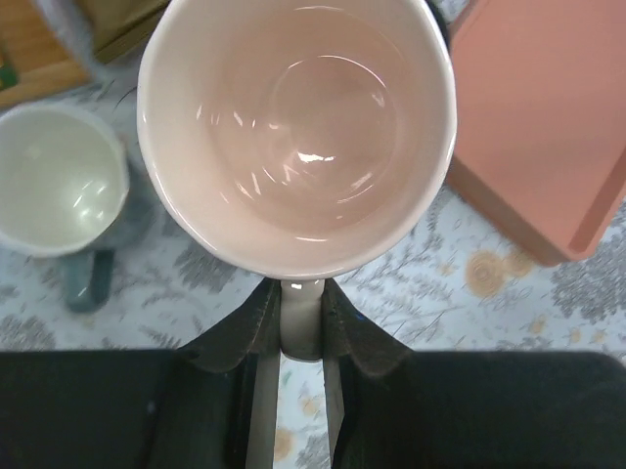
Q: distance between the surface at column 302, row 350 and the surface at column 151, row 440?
0.099 m
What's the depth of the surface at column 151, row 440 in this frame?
0.030 m
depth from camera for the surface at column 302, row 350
0.126 m
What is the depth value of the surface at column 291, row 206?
0.133 m
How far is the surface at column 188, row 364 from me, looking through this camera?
0.038 m
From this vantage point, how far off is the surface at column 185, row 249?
0.325 m
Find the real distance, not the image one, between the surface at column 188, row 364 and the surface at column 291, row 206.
0.098 m
